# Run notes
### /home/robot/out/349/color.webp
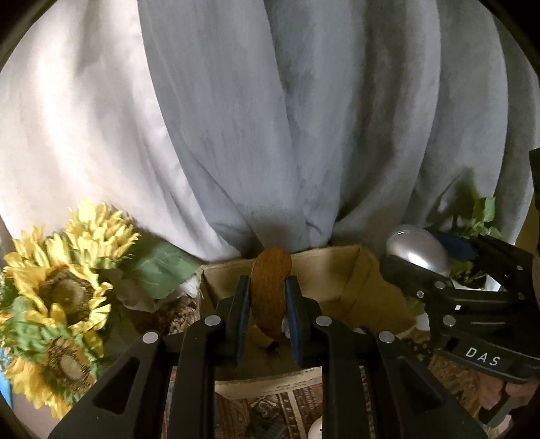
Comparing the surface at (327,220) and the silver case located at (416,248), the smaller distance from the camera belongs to the silver case located at (416,248).
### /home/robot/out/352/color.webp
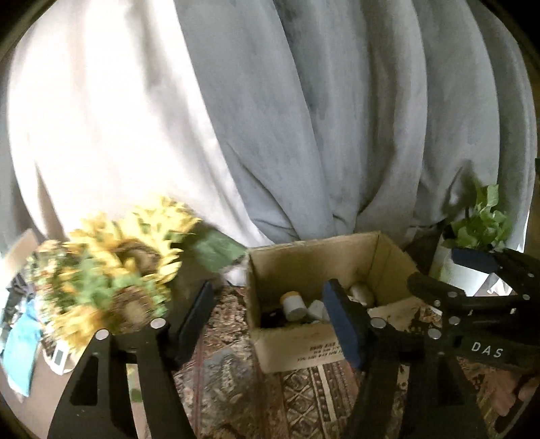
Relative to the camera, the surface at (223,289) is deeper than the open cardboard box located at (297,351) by 20.1cm.
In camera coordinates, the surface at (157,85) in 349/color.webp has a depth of 17.9cm.
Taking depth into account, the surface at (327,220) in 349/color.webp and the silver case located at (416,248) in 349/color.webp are 18.0cm apart.
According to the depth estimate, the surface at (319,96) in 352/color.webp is 22.8cm from the camera.
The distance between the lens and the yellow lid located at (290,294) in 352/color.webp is 34.2cm.
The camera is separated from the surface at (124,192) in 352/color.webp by 28.1cm.
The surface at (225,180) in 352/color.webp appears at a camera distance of 35.2cm.
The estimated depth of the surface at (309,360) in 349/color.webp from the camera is 6.1cm.
